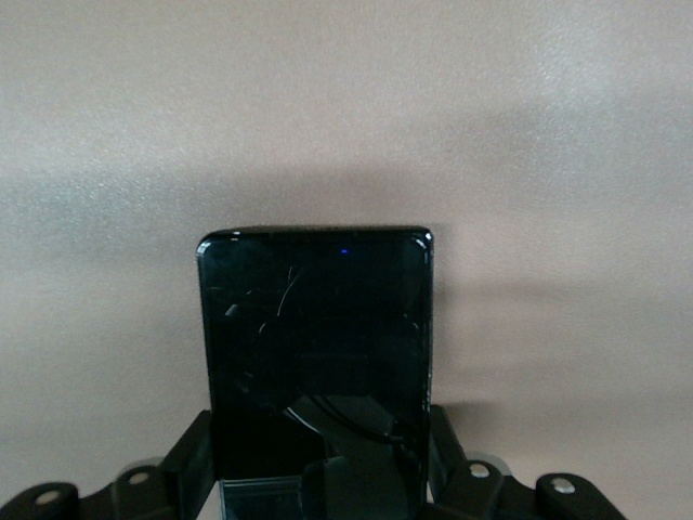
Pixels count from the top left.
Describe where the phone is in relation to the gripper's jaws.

The phone is between the two black jaws of the gripper.

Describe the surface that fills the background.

A plain, pale, slightly shiny surface

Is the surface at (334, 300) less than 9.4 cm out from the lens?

Nope

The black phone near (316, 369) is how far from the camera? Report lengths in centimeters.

Roughly 13.2 cm

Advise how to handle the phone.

Hold it gently by its edges and avoid pressing on or scratching the glossy face.

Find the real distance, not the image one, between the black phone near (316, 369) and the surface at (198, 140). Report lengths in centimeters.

Roughly 8.0 cm

